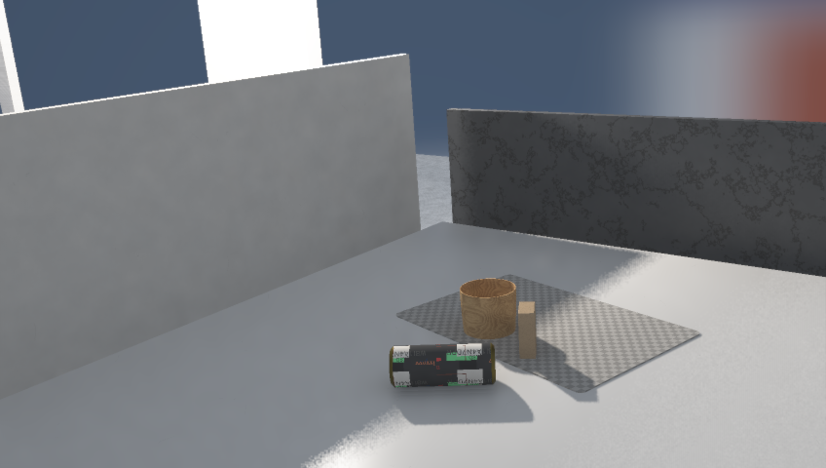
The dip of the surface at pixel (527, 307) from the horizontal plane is 0 deg.
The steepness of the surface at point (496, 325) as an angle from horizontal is 87 deg.
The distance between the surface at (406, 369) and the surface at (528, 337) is 18.0 cm.
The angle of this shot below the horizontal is 16 deg.
